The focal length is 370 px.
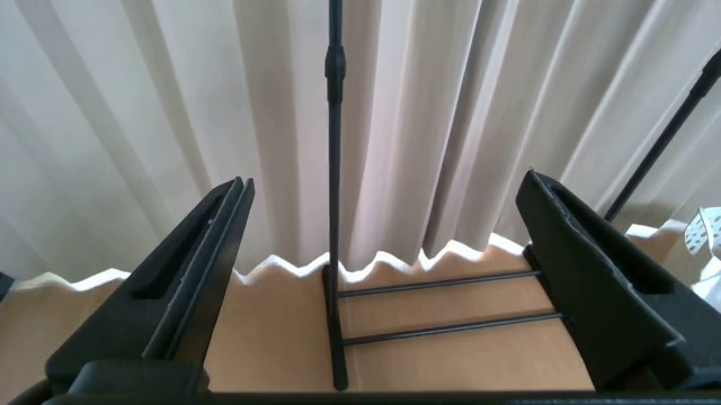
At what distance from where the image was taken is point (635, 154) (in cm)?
112.6

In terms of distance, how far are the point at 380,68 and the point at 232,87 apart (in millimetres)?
336

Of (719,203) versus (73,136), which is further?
(719,203)

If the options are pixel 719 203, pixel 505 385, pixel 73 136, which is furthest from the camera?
pixel 719 203

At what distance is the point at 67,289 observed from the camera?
1.23 m

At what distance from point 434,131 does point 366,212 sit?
320 millimetres

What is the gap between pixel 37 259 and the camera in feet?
3.72

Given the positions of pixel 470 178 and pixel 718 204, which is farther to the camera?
pixel 718 204

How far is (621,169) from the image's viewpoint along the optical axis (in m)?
1.17

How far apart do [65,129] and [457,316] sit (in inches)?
47.00

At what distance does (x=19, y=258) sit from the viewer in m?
1.12

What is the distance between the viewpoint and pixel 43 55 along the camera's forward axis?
28.97 inches

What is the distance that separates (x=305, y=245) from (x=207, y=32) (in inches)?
27.48

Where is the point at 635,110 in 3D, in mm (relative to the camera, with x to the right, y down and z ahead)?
(801, -264, 1047)

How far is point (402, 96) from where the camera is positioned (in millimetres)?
923

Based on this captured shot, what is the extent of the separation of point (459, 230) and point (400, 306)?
350 millimetres

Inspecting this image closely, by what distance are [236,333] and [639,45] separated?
1385mm

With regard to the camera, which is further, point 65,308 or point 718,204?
point 718,204

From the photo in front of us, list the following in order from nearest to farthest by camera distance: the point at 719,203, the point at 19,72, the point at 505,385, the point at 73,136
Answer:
the point at 19,72 → the point at 73,136 → the point at 505,385 → the point at 719,203

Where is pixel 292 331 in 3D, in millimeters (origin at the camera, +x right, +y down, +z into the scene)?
(-202, 401, 1144)

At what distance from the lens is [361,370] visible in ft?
3.48

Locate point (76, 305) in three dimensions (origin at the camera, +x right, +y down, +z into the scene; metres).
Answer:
(-0.914, 0.335, 1.186)

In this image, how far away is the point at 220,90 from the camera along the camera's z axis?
2.720ft
